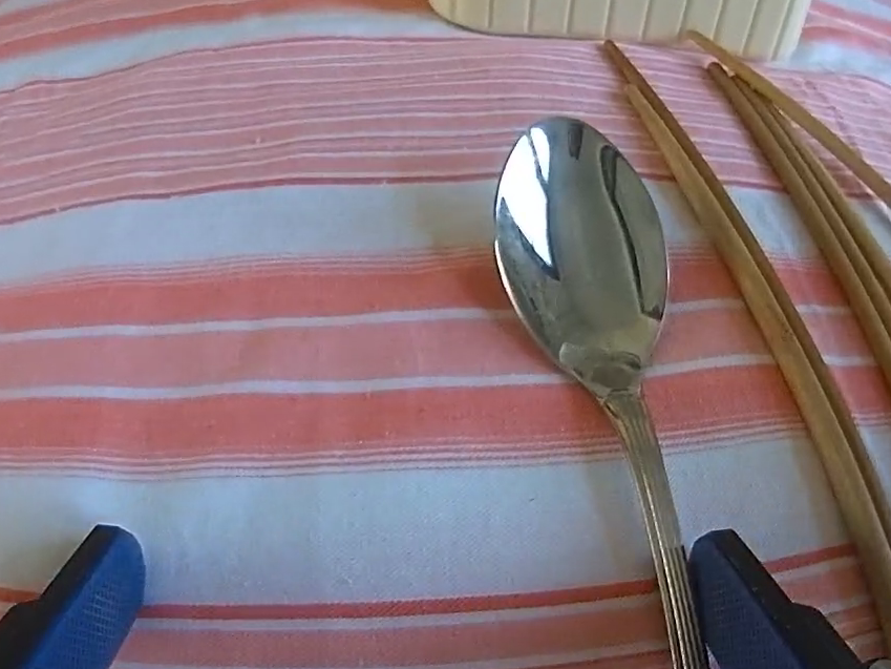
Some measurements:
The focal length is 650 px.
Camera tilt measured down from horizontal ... 54 degrees
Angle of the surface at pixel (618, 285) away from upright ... 68 degrees
